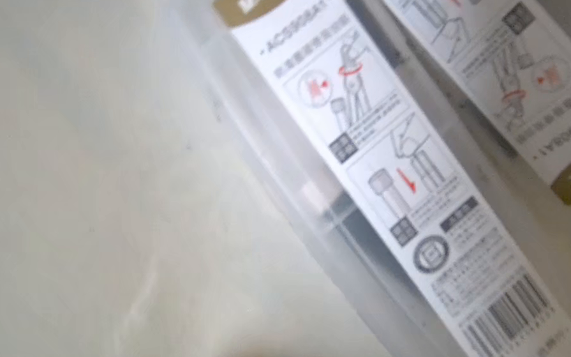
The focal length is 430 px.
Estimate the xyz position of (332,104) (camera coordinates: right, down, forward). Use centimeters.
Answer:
(1.4, -2.0, 12.5)

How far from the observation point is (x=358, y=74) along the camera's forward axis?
0.12m

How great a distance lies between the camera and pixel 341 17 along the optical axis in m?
0.12

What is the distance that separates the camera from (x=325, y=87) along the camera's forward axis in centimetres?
12.5

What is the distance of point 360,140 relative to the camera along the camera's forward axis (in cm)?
12.7

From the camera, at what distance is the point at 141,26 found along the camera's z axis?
0.429 ft

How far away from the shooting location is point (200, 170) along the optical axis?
13.2 cm

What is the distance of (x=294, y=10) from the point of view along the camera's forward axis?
12.5 centimetres

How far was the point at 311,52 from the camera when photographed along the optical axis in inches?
4.92

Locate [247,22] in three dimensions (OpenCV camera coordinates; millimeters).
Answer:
(-10, -42, 126)

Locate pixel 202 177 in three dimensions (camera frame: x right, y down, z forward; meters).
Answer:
(-0.024, 0.000, 0.132)

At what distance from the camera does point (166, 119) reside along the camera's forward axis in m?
0.13
